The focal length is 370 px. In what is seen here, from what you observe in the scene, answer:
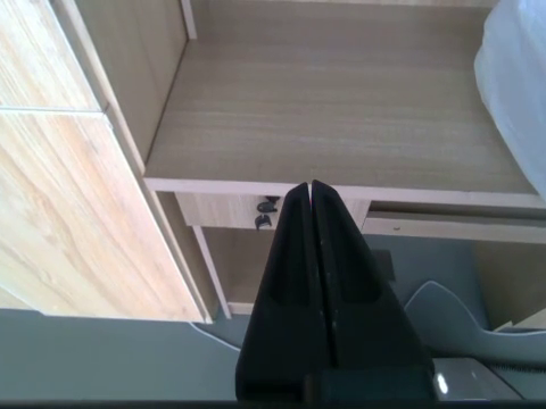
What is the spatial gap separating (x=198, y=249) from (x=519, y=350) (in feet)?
3.078

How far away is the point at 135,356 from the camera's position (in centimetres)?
105.9

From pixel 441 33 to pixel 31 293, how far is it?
1.073m

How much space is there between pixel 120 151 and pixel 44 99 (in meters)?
0.095

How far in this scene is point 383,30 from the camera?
71.5 centimetres

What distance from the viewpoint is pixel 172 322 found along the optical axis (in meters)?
1.119

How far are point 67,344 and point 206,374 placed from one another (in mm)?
412

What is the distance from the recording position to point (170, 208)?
2.025 ft

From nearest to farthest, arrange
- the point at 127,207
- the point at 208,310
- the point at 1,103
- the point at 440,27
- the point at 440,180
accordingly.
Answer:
the point at 1,103, the point at 440,180, the point at 127,207, the point at 440,27, the point at 208,310

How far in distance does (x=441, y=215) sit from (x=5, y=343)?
119.8cm

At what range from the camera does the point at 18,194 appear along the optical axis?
0.559 meters

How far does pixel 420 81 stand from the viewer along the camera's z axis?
0.629 metres

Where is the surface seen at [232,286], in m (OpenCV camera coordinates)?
(-0.112, 0.227, 1.034)

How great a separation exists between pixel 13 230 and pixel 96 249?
0.138 meters

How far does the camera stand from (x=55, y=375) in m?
1.022

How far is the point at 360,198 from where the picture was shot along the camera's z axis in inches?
20.00

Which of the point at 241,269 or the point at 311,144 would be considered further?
the point at 241,269

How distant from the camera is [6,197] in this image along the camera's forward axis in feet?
1.861

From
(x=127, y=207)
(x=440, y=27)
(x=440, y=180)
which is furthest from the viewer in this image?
(x=440, y=27)

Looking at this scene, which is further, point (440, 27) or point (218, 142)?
point (440, 27)

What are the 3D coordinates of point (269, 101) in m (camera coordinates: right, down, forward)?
(-0.007, -0.159, 0.592)

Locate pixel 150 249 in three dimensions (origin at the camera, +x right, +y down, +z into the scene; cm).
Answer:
(-22.1, 8.2, 68.0)

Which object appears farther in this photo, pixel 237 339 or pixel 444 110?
pixel 237 339
